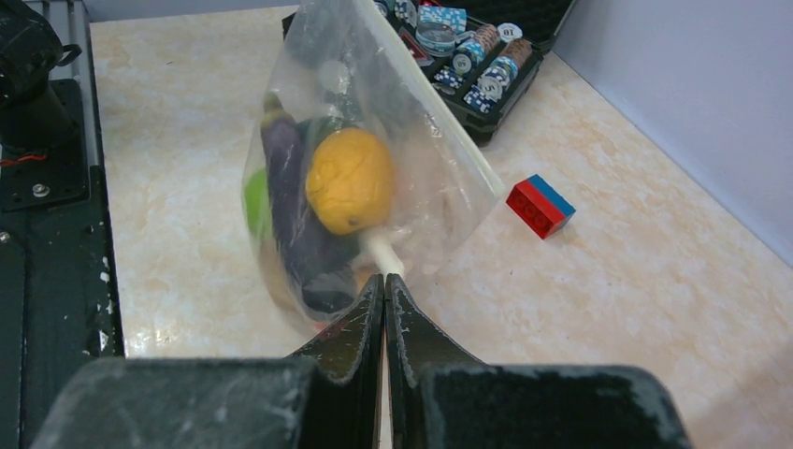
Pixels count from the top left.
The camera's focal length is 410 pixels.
i need the depth for the red-and-blue brick
I need it in inches. Digits only. 17.8
Edge to edge, how wide is the red-and-blue brick, in inches? Digits only. 1.8
The red-and-blue brick — real length, in inches? Digits only. 2.7
